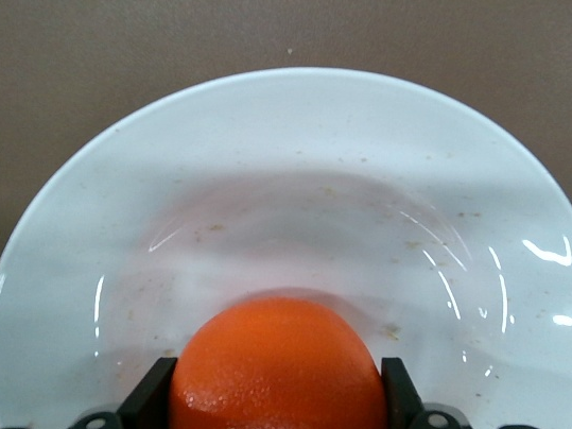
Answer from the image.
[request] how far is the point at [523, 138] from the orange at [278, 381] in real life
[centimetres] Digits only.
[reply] 13.4
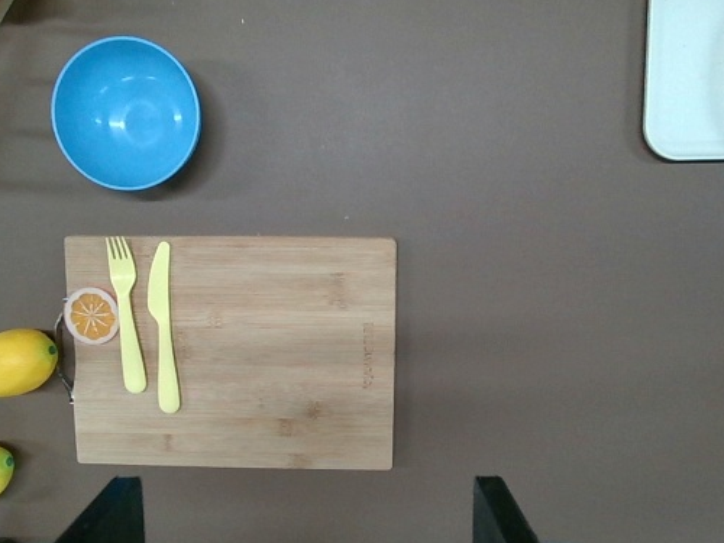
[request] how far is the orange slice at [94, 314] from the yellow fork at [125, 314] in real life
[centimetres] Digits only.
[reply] 3.2
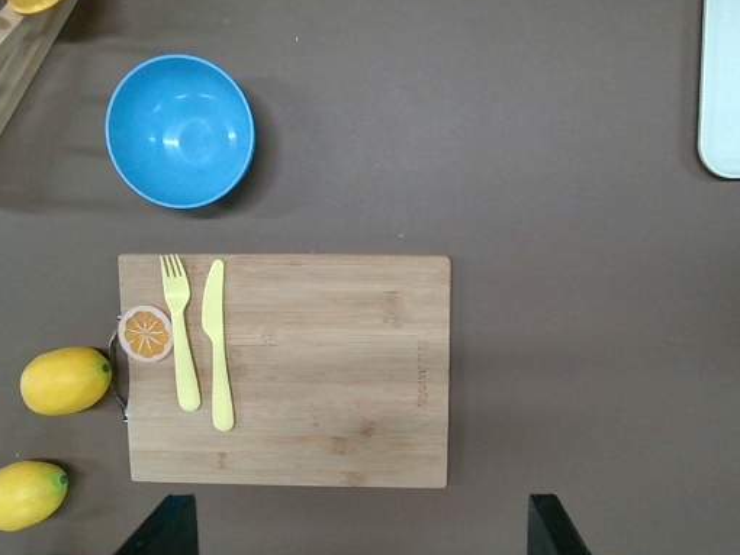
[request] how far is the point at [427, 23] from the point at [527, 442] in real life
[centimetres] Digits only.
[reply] 42.9
